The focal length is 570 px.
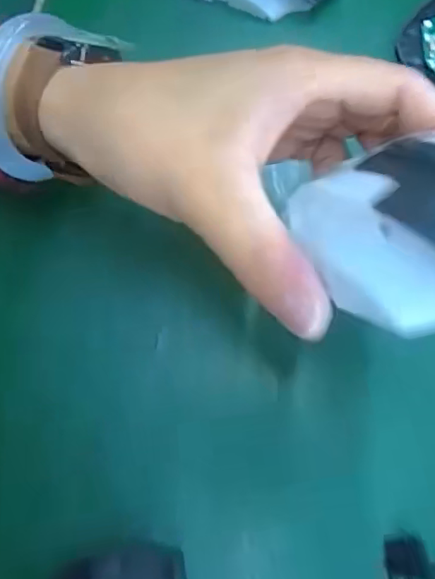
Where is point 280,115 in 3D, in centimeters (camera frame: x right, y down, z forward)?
(2.0, -5.6, 17.1)

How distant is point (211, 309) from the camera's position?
312 millimetres

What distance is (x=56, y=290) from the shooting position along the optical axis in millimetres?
309

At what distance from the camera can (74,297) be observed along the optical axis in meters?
0.31

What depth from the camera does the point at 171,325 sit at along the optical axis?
1.032 feet

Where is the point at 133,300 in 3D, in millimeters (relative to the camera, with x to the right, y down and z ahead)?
(-45, 2, 312)

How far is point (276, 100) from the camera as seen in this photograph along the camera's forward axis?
170mm

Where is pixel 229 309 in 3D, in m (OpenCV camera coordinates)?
(0.007, 0.007, 0.311)

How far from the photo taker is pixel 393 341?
0.29m

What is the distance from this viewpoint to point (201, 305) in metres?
0.31

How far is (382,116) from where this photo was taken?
181 millimetres

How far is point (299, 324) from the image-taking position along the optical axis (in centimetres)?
16.9
